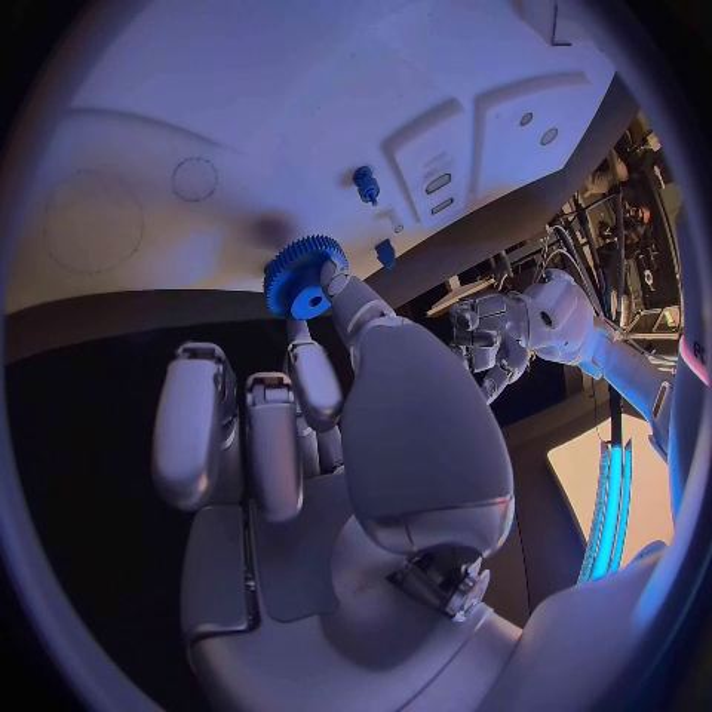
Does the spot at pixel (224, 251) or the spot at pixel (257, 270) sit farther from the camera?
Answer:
The spot at pixel (257, 270)
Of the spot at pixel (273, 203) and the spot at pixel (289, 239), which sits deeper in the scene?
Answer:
The spot at pixel (289, 239)
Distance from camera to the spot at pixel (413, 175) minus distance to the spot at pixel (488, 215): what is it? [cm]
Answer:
About -11.5 centimetres
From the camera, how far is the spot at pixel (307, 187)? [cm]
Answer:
About 10.9 centimetres
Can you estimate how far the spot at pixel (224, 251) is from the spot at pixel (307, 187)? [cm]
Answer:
About 7.1 centimetres
